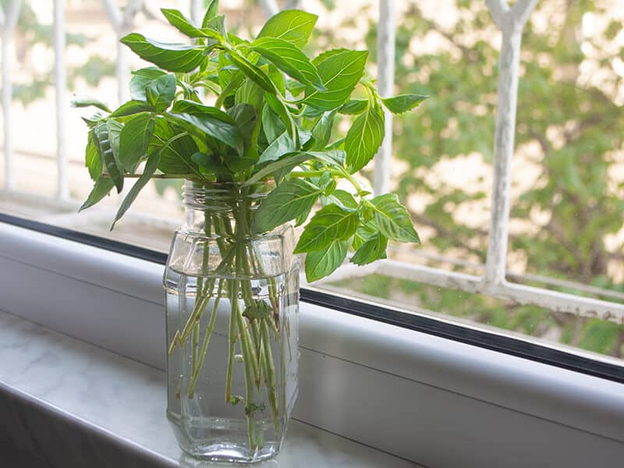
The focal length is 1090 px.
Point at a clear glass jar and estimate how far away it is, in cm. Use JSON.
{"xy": [232, 326], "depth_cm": 68.7}
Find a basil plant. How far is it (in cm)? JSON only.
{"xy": [254, 131], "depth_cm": 64.4}
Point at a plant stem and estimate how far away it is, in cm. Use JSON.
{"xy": [206, 339], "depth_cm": 70.9}
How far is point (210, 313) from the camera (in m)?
0.708
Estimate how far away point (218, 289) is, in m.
0.690
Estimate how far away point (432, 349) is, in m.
0.728
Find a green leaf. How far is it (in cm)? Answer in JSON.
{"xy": [165, 53], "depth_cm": 60.0}
